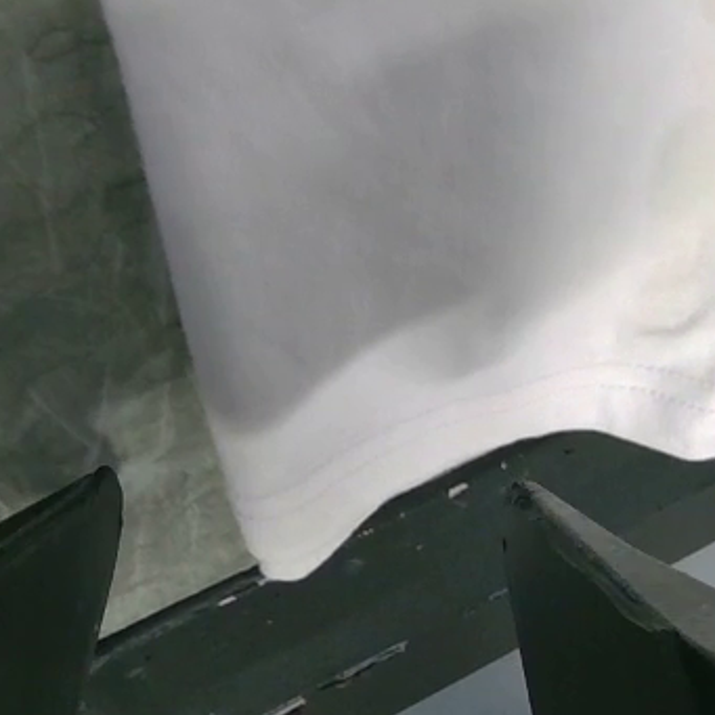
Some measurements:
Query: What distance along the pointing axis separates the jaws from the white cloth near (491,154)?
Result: Around 0.038 m forward.
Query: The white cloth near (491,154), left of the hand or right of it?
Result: Looks like right.
